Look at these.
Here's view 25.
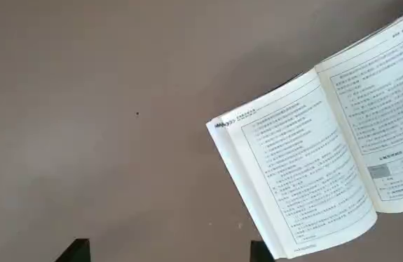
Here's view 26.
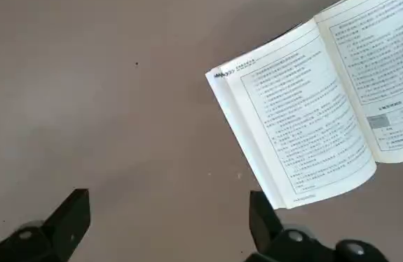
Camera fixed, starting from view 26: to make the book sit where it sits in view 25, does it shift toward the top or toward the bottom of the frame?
Toward the bottom
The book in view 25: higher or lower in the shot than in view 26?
Lower
